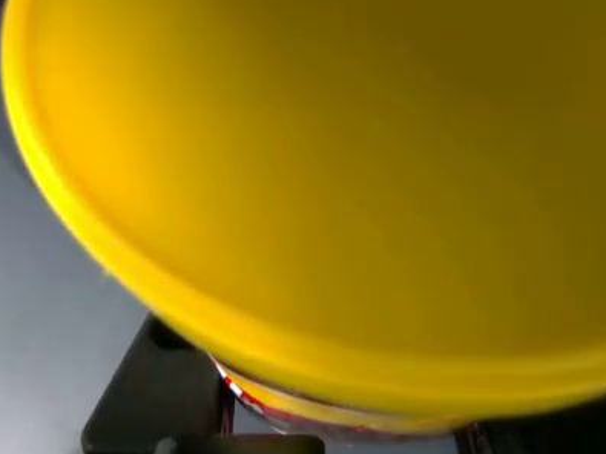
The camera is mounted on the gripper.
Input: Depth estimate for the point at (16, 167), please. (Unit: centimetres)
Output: That's 28.9 cm.
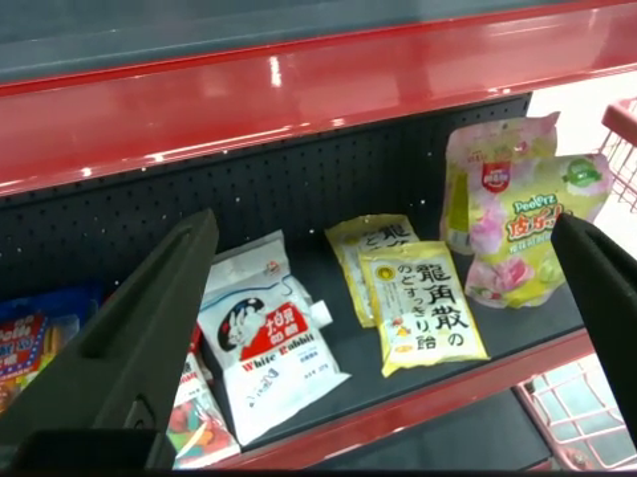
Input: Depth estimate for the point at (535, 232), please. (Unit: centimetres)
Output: That's 50.8 cm.
